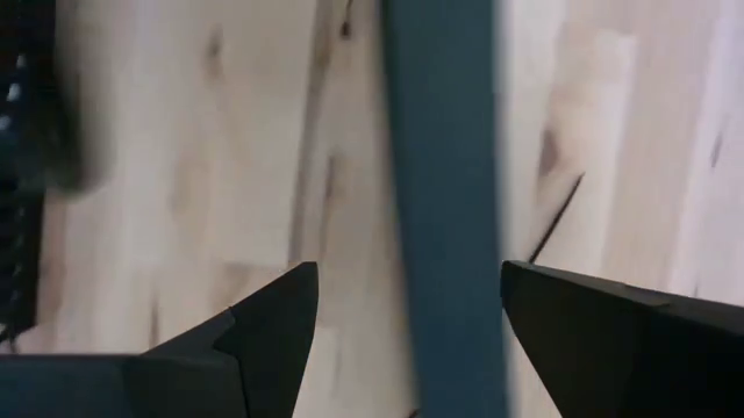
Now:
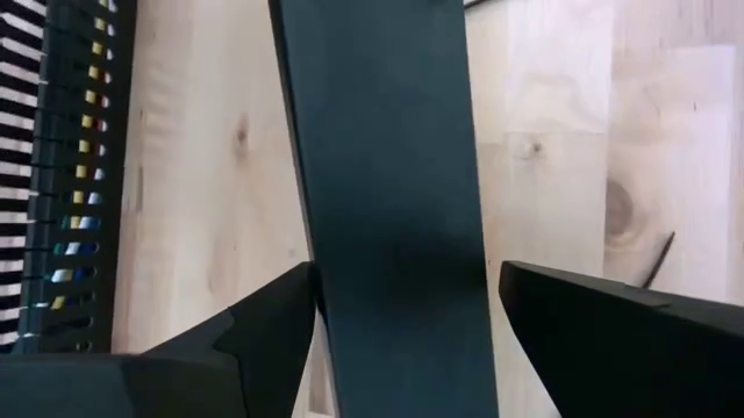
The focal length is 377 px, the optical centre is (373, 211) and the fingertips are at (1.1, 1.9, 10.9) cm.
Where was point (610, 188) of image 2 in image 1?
[546, 136]
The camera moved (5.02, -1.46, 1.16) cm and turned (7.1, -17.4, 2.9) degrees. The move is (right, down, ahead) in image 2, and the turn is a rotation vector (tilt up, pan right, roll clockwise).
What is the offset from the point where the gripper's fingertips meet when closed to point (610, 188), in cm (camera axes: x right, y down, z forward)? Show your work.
Same point in image 1: (546, 136)
Lens distortion: small
With the camera's turn undone = (546, 136) rotated by (-7.1, 17.4, -2.9) degrees = (703, 159)
Shift in x = 703 − 610 = 93 px
Pixels from centre = 703 − 373 = 330 px
Depth = (focal length × move right − pixels from centre × move ahead) ÷ shift = (377 × 5.02 − 330 × 1.16) ÷ 93 = (1892.54 − 382.8) ÷ 93 = 1509.74 ÷ 93 = 16.2 cm
Right of the camera = (x − centre x) × depth ÷ focal length = (610 − 373) × 16.2 ÷ 377 = 10.2 cm
Down from the camera = (y − centre y) × depth ÷ focal length = (188 − 211) × 16.2 ÷ 377 = -1.0 cm
Offset = (right, down, depth) − fingertips = (10.2, -1.0, 16.2) − (1.1, 1.9, 10.9) = (9.1, -2.9, 5.3) cm
Would closing now pinch that exact spot? no
